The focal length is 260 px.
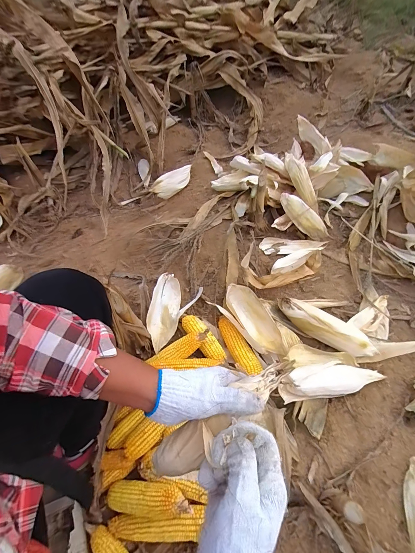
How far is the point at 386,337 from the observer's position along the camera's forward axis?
2.330 ft

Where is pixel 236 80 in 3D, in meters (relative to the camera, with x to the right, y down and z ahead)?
(0.130, -0.873, 1.146)

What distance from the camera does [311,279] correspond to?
0.826 m

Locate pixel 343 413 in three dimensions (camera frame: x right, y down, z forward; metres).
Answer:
(0.305, 0.307, 0.577)

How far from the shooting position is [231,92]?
1355 millimetres

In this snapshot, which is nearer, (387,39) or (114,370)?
(114,370)

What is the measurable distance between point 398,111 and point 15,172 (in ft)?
6.282

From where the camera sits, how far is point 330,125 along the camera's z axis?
1.207 m

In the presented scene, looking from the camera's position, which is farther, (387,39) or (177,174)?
(387,39)

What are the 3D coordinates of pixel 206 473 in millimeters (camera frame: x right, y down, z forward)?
(-1, 206, 269)

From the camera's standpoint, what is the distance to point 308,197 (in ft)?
2.934

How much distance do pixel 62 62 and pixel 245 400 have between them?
4.134 ft

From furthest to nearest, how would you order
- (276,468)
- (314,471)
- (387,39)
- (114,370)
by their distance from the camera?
(387,39), (314,471), (114,370), (276,468)

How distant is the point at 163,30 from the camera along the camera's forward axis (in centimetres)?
108.7

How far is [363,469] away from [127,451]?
48.7 centimetres

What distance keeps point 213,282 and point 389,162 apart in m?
0.851

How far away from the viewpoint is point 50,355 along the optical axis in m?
0.288

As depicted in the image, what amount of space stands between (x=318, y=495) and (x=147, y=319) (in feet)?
1.722

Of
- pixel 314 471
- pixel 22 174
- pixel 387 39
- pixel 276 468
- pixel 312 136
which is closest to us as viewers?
pixel 276 468

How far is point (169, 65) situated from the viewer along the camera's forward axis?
1.173 metres

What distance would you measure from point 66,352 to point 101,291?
16.1 cm

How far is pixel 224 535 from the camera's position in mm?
217
